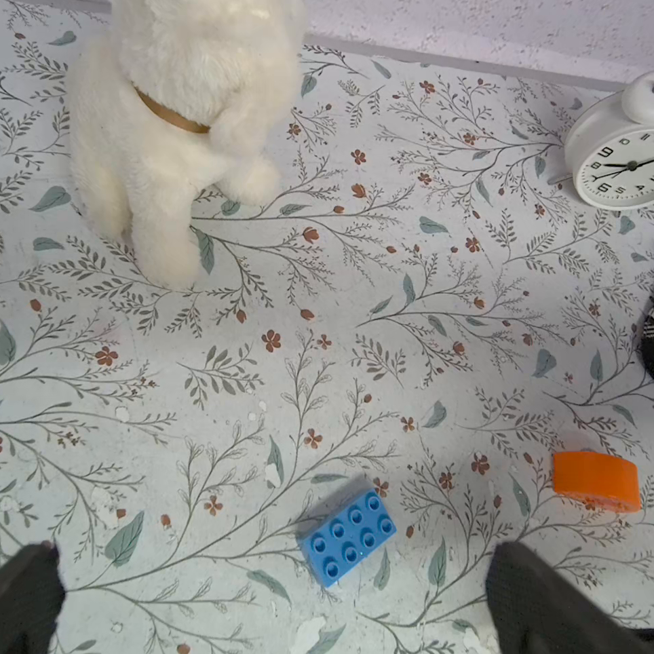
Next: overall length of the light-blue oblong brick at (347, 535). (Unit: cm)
6.6 cm
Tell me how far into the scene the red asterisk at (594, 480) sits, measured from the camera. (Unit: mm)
362 mm
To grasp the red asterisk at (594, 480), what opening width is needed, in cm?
4.0 cm
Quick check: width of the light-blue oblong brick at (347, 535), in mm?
34 mm
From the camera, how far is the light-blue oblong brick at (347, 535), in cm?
31.5 cm
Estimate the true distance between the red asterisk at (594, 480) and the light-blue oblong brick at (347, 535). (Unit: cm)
21.0 cm
